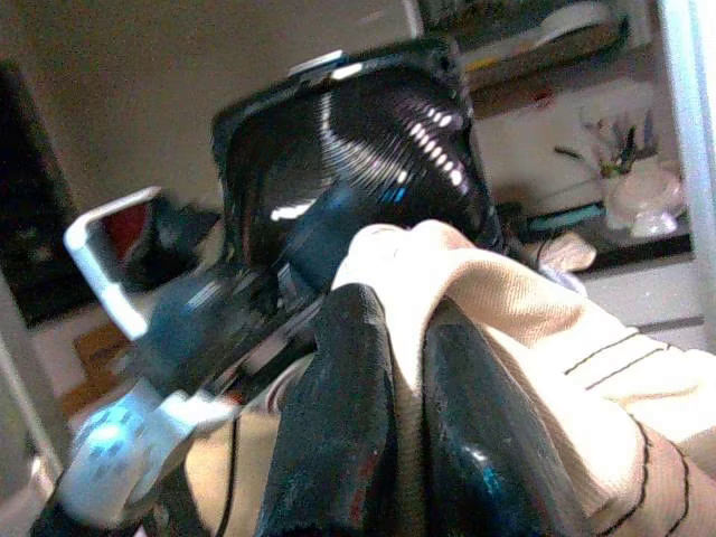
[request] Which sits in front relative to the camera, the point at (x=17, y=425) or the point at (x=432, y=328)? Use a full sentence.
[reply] Between the point at (x=17, y=425) and the point at (x=432, y=328), the one closer to the camera is the point at (x=432, y=328).
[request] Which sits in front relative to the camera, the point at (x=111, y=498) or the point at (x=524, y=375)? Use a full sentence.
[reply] Between the point at (x=111, y=498) and the point at (x=524, y=375), the one closer to the camera is the point at (x=524, y=375).
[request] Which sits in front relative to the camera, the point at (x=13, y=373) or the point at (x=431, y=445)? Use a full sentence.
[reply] Between the point at (x=13, y=373) and the point at (x=431, y=445), the one closer to the camera is the point at (x=431, y=445).
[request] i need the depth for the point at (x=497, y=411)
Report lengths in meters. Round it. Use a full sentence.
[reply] The point at (x=497, y=411) lies at roughly 0.06 m from the camera.
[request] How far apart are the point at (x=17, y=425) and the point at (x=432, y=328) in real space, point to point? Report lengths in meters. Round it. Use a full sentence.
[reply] The estimated distance from the point at (x=432, y=328) to the point at (x=17, y=425) is 0.63 m.
